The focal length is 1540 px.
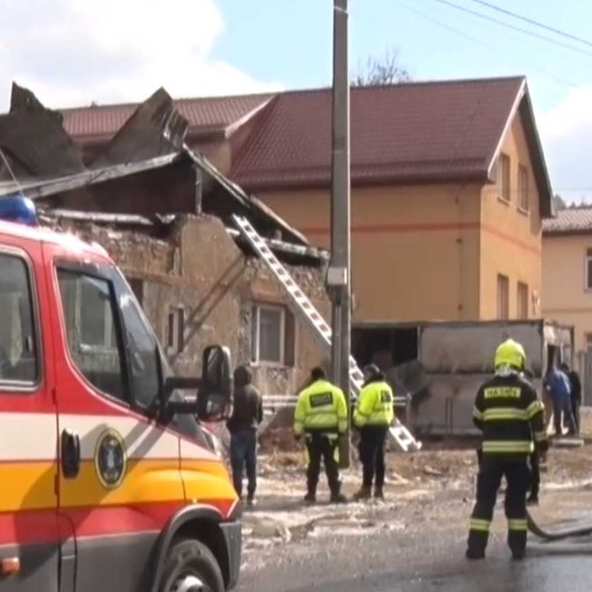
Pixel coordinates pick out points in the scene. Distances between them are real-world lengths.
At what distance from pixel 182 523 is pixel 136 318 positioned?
111cm

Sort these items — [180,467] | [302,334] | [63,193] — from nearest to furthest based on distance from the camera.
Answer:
[180,467] < [63,193] < [302,334]

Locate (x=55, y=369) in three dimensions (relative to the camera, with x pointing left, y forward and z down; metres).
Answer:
(1.12, 7.18, 0.34)

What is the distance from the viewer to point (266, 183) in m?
37.7

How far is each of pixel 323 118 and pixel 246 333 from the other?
15255 millimetres

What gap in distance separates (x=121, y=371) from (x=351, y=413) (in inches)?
605

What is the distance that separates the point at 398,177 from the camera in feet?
120

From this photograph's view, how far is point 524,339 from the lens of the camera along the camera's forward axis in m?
28.4

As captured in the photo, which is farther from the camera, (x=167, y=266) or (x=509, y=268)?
(x=509, y=268)

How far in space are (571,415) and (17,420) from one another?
77.0 ft

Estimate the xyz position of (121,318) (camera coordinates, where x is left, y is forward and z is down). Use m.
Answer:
(0.89, 7.85, 0.12)

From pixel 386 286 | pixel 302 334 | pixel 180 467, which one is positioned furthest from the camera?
pixel 386 286

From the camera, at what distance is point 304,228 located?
37.6 metres

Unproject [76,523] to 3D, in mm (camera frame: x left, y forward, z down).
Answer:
(1031, 7265, 1071)

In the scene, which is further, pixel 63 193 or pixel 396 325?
pixel 396 325

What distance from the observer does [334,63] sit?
20.8 metres

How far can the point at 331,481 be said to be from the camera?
18154 mm

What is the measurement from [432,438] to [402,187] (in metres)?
10.2

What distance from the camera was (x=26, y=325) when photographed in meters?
7.06

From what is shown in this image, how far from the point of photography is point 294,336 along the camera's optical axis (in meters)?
27.0

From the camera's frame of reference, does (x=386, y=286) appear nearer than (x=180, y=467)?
No

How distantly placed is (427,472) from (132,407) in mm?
15167

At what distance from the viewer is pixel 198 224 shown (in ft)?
78.4
